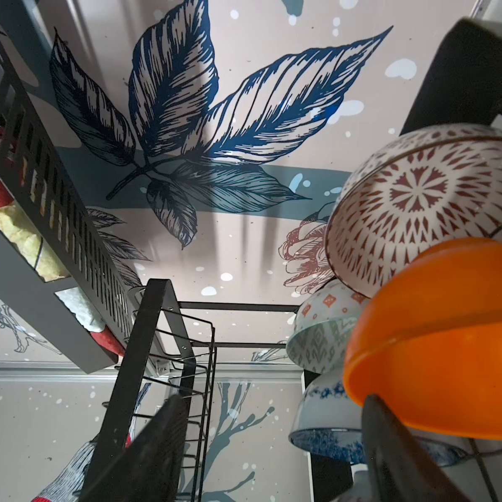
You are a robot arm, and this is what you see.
how far is the patterned bowl @ <452, 182> in front of gripper along the direction its pointing
(Unit: centimetres)

10.8

How far should the hand move laterally to line up with the patterned bowl @ <452, 182> in centimetres?

right: 11.2

Which way and how far, horizontally and vertically, to line the fingers up with the plain orange bowl @ <494, 316> in centimetres?

right: 6.0, up: 3.8

I want to know how far the plain orange bowl @ <494, 316> is from the camera. (Unit: centimetres)

7.6

